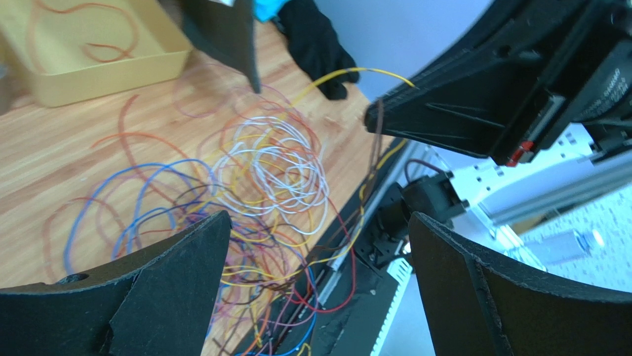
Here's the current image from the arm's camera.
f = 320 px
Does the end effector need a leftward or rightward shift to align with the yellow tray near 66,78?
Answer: Left
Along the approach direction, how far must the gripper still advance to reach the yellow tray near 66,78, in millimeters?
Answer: 211 millimetres
